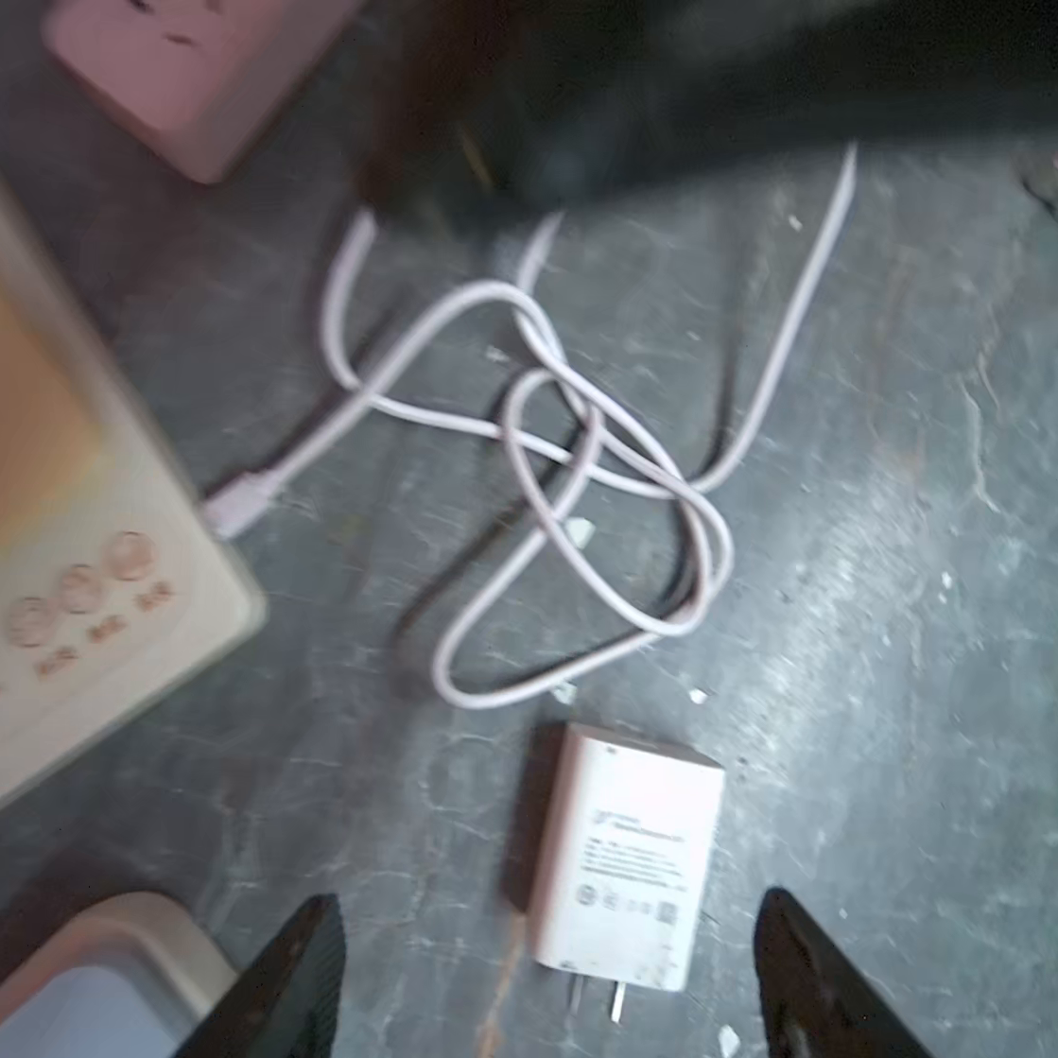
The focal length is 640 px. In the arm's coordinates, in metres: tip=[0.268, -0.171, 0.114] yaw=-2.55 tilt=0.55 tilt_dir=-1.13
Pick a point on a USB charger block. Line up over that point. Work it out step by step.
USB charger block: at (633, 813)
Where the gripper would land: (517, 761)
Error right in the image ~ 0.030 m
Error up in the image ~ -0.008 m
Image right, in the arm's axes = (cos(yaw), sin(yaw)) = (cos(-2.55), sin(-2.55)) = (-0.830, -0.558)
Image up, in the arm's axes = (-sin(yaw), cos(yaw)) = (0.558, -0.830)
Move = error right * image right + error up * image up = 0.030 * (-0.830, -0.558) + (-0.008) * (0.558, -0.830) = (-0.029, -0.010) m
New position = tip + move = (0.268, -0.171) + (-0.029, -0.010) = (0.239, -0.181) m
Distance to move = sqrt((-0.029)**2 + (-0.010)**2) = 0.031 m
Lined up before the move (within 0.02 m)? 0.031 >= 0.02, so no
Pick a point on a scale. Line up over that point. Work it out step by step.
Scale: at (109, 600)
Where the gripper would land: (517, 761)
Error right in the image ~ -0.110 m
Error up in the image ~ 0.048 m
Image right, in the arm's axes = (cos(yaw), sin(yaw)) = (cos(-2.55), sin(-2.55)) = (-0.830, -0.558)
Image up, in the arm's axes = (-sin(yaw), cos(yaw)) = (0.558, -0.830)
Move = error right * image right + error up * image up = -0.110 * (-0.830, -0.558) + 0.048 * (0.558, -0.830) = (0.118, 0.022) m
New position = tip + move = (0.268, -0.171) + (0.118, 0.022) = (0.386, -0.149) m
Distance to move = sqrt(0.118**2 + 0.022**2) = 0.120 m
Lined up before the move (within 0.02 m)? 0.120 >= 0.02, so no
